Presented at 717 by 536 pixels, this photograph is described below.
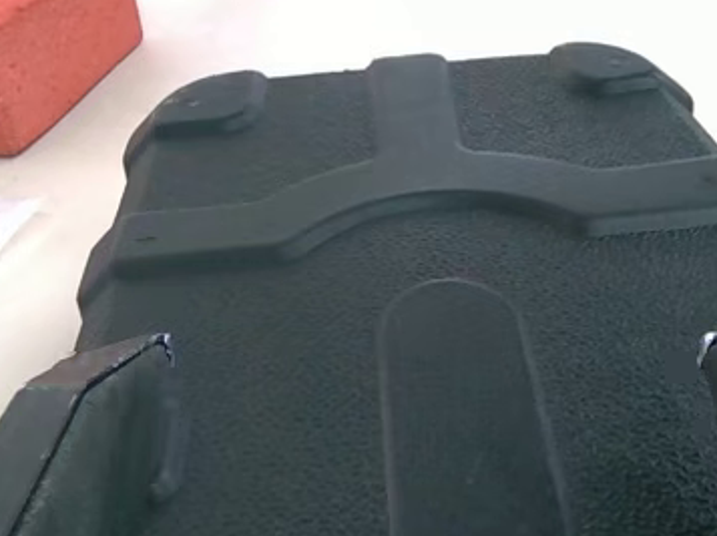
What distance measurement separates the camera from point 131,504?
8.6 centimetres

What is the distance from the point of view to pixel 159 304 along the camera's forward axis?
144 millimetres

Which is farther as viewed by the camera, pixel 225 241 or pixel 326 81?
pixel 326 81

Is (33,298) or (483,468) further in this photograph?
(33,298)

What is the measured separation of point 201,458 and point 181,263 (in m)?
0.05

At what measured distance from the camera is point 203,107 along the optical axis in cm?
20.0

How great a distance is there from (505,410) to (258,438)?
0.04 metres

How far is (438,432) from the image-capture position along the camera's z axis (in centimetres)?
11.7

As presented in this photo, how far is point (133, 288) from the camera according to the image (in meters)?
0.15

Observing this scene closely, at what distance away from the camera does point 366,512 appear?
10.8 centimetres

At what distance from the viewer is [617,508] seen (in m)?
0.10

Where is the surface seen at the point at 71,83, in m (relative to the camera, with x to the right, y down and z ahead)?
(-0.114, -0.073, 0.323)

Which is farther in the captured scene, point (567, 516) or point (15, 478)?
point (567, 516)

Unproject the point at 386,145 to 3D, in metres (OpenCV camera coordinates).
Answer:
(0.006, -0.027, 0.178)

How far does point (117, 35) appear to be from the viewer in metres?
0.35

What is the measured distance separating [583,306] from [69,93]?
0.25 metres

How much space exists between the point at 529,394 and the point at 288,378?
3.8 cm
